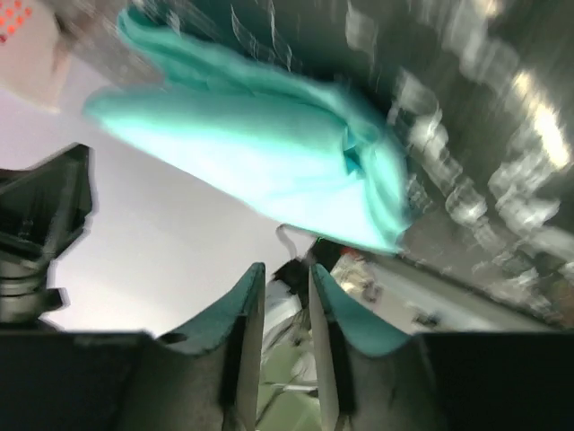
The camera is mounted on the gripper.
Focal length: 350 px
With 2.9 centimeters more along my pointing direction, would I still be short of the teal cloth @ (x=293, y=145)?
Yes.
hand lined up w/ the teal cloth @ (x=293, y=145) to within 2 centimeters?
Yes.
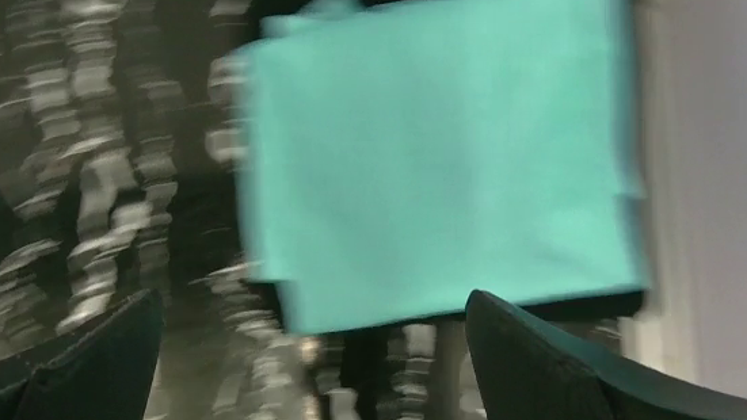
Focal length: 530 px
With 10 centimeters more along my pointing direction, would I still be short of the teal cloth @ (x=438, y=141)?
Yes.
